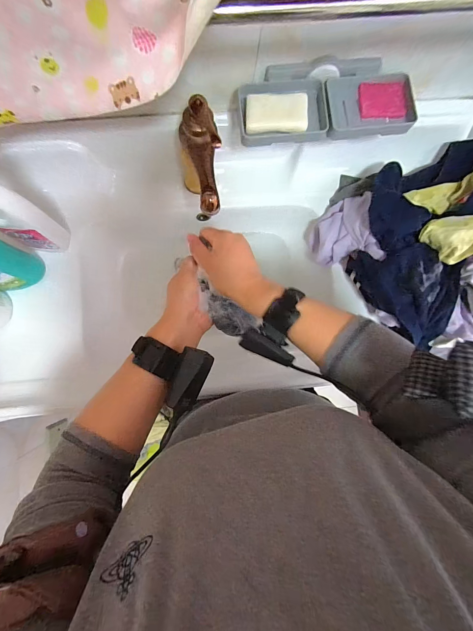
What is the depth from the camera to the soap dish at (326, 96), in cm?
44.1
